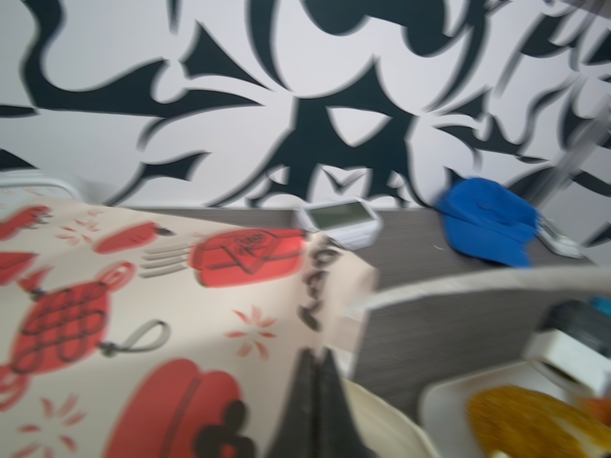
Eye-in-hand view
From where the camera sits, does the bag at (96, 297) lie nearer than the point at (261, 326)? No
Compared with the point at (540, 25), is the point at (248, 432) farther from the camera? No
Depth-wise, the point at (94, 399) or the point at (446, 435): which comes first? The point at (94, 399)
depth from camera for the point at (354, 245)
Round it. 43 cm
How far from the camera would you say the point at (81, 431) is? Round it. 10 cm
